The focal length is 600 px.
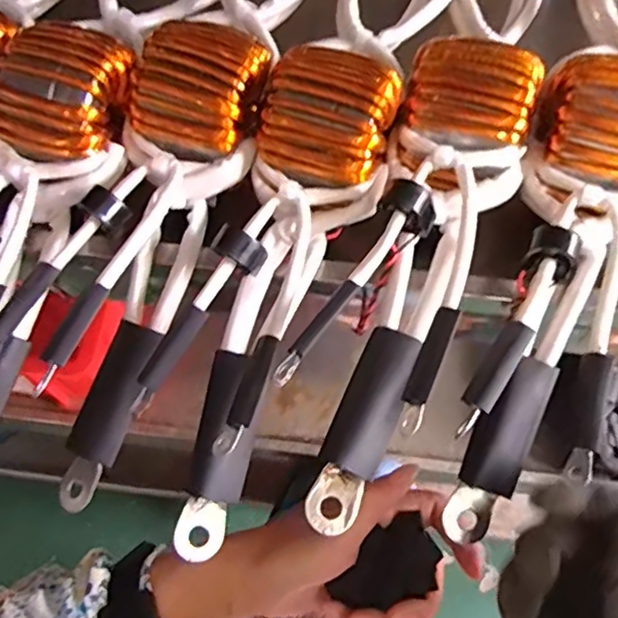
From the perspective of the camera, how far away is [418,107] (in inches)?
11.59

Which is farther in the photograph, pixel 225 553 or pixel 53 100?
pixel 225 553

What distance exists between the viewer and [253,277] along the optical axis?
0.991ft

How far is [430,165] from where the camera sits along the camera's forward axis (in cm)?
28.7

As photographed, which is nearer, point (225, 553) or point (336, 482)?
point (336, 482)

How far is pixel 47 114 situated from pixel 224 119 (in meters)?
0.09

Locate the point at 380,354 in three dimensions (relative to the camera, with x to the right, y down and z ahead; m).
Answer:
(0.034, 0.022, 0.288)

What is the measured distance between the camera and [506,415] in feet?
0.96

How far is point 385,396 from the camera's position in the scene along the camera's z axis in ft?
0.91

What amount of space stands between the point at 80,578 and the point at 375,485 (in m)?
0.18

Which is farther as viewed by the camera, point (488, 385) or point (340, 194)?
point (340, 194)

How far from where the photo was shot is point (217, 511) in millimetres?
292

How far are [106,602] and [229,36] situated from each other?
315 millimetres

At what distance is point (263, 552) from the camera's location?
324mm

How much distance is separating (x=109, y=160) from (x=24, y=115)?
44mm

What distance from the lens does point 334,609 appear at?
13.01 inches

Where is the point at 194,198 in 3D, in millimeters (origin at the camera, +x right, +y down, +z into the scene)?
(-59, -57, 309)

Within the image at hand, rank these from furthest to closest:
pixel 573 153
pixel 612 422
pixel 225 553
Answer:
pixel 612 422
pixel 225 553
pixel 573 153

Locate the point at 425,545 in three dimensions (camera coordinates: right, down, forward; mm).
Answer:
(63, 127, 323)

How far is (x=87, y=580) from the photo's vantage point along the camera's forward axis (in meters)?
0.34

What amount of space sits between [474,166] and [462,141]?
0.90 inches

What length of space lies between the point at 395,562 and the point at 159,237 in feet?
0.70

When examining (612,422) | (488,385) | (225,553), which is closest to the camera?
(488,385)
